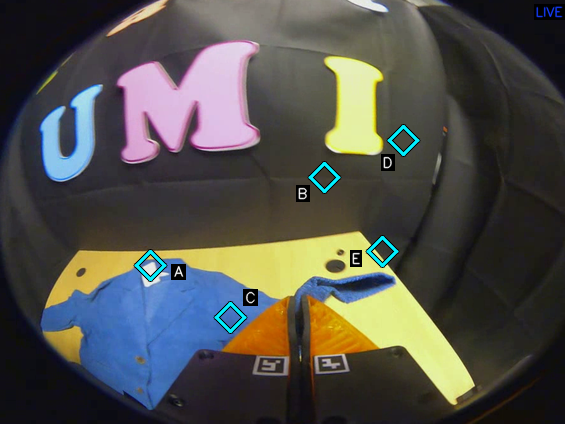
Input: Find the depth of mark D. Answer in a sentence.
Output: The camera is 17.7 inches from mark D.
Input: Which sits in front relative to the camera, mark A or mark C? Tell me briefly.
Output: Should be mark C.
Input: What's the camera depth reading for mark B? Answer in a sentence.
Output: That's 19.4 inches.
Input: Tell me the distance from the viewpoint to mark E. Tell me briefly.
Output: Estimated at 26.5 inches.
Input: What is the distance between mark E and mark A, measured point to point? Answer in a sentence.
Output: The distance is about 30.8 inches.
